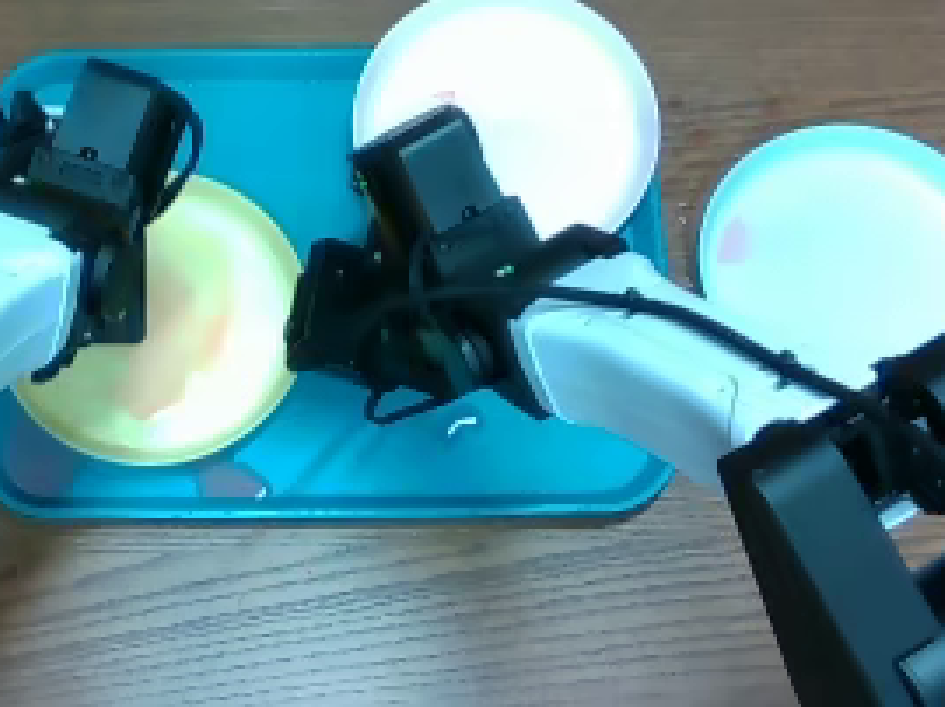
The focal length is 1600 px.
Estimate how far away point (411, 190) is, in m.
0.748
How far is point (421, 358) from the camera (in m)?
0.810
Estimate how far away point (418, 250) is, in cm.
76.5
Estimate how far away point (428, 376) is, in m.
0.869
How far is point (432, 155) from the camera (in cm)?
73.6
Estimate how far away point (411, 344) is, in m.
0.806
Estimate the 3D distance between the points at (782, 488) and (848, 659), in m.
0.056
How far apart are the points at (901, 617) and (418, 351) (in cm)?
35.1
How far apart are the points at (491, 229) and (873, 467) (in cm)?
25.6
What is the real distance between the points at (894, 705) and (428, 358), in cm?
35.7
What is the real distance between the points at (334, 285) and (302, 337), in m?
0.033
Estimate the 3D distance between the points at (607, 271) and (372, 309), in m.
0.186
